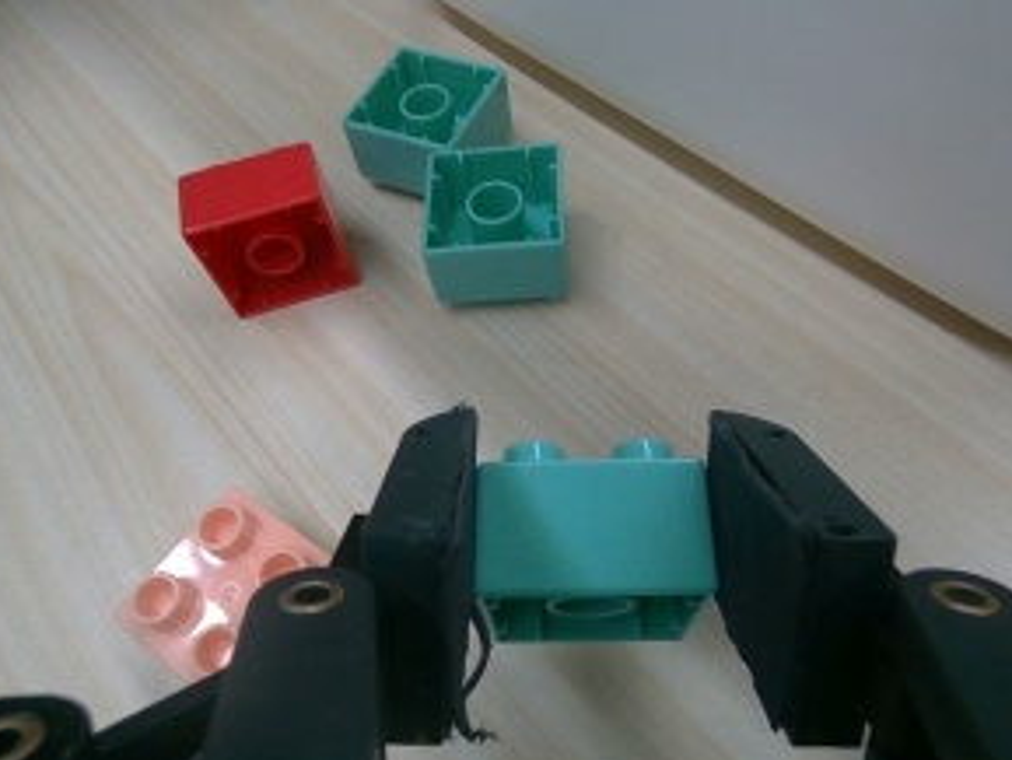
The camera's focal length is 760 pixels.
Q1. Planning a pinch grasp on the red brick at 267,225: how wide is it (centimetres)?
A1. 3.2 cm.

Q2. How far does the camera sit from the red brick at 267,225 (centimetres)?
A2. 17.3 cm.

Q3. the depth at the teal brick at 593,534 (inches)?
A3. 3.8 in.

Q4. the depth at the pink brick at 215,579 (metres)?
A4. 0.139 m.

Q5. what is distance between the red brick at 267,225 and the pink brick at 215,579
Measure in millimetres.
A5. 81 mm.

